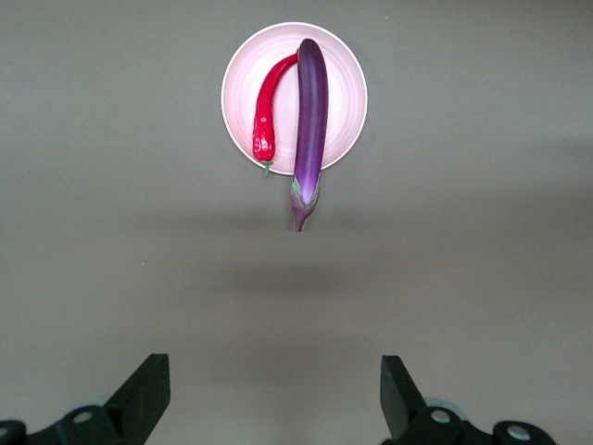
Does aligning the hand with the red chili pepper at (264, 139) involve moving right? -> Nope
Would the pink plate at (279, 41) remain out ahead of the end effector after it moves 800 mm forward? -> Nope
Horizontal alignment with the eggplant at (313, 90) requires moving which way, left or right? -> Right
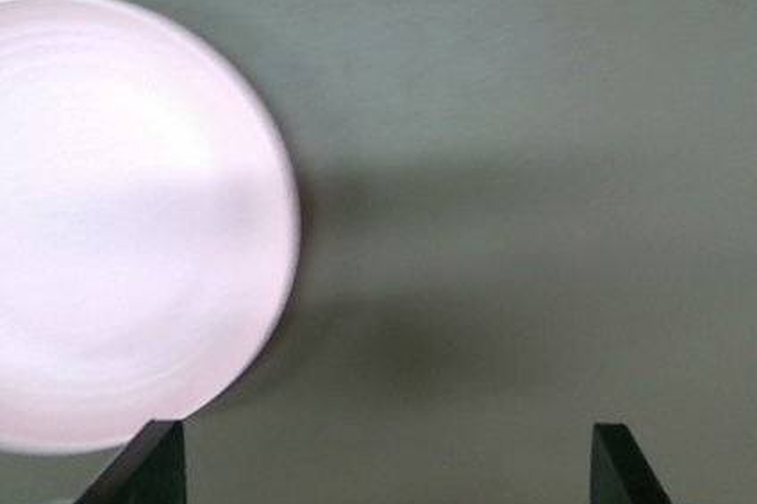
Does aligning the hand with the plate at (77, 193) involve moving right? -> Nope
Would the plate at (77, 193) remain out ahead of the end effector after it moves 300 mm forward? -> Nope
